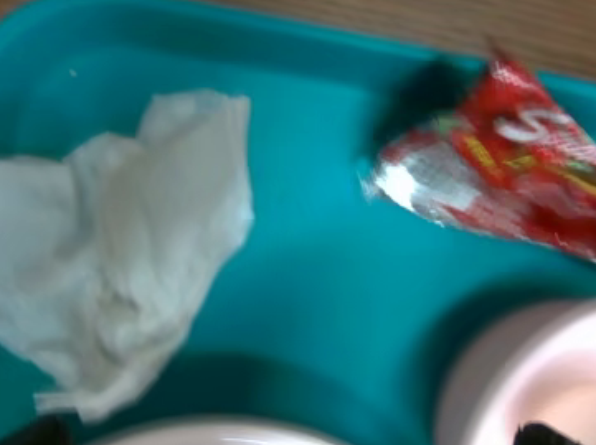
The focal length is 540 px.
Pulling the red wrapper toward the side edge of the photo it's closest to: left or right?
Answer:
right
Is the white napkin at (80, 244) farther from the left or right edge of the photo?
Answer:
right
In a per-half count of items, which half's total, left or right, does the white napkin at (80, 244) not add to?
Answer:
right
